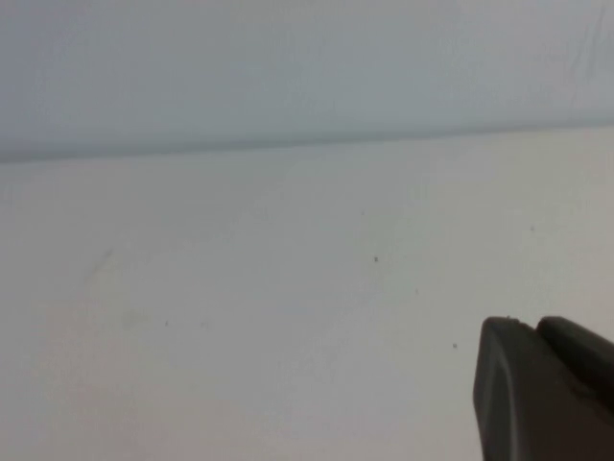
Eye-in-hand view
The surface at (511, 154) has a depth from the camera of 618 mm.
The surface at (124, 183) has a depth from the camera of 663 mm.
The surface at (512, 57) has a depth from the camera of 652 mm.
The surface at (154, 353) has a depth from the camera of 399 mm.
